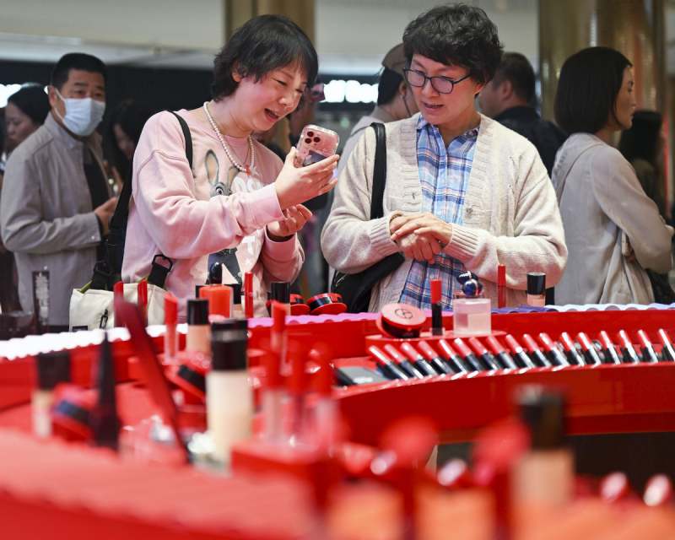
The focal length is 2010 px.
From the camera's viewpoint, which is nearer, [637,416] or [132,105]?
[637,416]

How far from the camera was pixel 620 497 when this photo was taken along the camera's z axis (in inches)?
91.2

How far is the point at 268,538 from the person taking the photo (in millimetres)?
1859

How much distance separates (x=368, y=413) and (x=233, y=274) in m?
1.48

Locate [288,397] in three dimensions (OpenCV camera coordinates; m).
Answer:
(-0.08, 0.21, 3.36)

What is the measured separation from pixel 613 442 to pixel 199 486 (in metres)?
2.84

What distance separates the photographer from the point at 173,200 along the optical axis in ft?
17.0

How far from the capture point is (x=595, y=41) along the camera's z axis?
1182 cm

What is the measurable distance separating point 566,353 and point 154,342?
1.08 meters

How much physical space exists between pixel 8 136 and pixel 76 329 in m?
4.23

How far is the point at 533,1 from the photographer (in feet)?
58.3

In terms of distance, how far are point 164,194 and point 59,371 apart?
7.51ft

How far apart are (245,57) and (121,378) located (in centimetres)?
163

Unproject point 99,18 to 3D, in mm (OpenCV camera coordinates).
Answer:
(-2077, -2195, 17500)

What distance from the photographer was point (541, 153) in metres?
8.78

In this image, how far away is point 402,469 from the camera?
1.82 meters

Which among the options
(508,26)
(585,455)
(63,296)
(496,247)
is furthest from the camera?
(508,26)

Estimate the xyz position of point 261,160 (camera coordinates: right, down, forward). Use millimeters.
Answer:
(-221, -320, 5889)

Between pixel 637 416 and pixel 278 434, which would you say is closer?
pixel 278 434

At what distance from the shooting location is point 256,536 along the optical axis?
6.16ft

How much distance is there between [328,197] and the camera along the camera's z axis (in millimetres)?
8948

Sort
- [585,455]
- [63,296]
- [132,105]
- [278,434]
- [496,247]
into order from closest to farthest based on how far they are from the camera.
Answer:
[278,434] → [585,455] → [496,247] → [63,296] → [132,105]

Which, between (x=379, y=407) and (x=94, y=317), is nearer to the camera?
(x=379, y=407)
